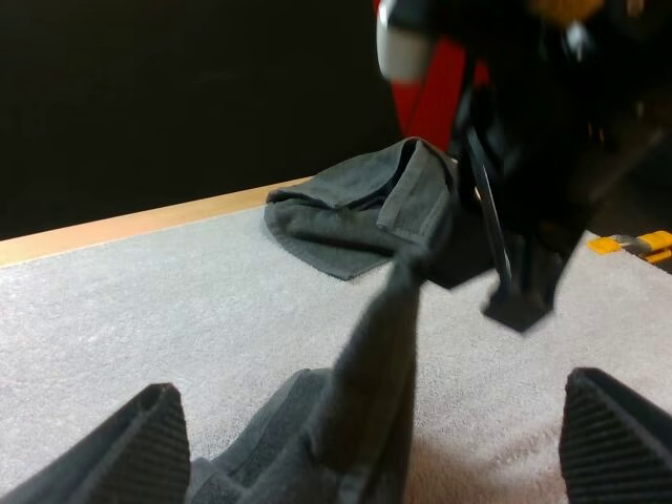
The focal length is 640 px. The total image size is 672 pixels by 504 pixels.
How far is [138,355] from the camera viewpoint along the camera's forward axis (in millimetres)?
554

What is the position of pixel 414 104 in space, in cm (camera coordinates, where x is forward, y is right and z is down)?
(107.6, 10.8, -26.7)

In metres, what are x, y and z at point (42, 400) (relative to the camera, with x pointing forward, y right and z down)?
(0.503, -0.240, 0.107)

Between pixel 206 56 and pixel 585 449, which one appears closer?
pixel 585 449

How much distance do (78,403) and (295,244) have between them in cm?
29.4

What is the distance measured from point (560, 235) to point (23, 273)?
1.881 ft

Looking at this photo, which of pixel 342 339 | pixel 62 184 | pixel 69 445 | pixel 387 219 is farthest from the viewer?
pixel 62 184

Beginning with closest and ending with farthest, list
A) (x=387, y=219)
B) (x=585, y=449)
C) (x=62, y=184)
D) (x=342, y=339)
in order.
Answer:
(x=585, y=449), (x=342, y=339), (x=387, y=219), (x=62, y=184)

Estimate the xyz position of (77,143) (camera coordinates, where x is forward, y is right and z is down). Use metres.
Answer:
(0.820, -0.347, -0.153)

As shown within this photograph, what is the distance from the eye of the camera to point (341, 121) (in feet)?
3.35

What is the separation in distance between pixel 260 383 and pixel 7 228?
1.568 ft

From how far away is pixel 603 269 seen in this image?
725 millimetres

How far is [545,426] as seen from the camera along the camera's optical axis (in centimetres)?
51.0

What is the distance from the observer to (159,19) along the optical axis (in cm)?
80.7

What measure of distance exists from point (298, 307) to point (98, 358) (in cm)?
18.6

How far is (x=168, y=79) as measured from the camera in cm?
84.5

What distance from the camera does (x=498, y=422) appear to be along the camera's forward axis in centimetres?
51.1

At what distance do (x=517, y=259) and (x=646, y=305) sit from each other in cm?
49.1

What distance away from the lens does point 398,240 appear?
692mm

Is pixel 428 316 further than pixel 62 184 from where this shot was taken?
No

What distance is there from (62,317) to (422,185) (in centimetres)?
38.6

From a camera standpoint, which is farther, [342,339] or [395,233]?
[395,233]

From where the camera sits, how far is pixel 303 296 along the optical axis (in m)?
0.64
